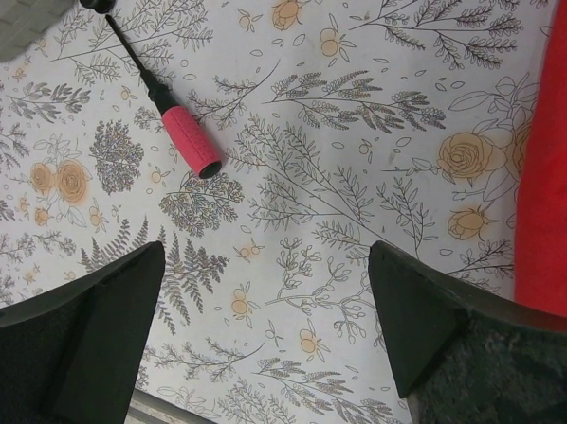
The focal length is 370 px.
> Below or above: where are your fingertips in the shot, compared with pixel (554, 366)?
above
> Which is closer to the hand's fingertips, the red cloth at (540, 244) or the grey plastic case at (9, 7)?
red cloth
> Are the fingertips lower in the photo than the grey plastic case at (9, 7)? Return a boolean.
true
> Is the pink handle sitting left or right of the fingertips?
left
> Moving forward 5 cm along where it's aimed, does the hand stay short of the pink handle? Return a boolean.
true
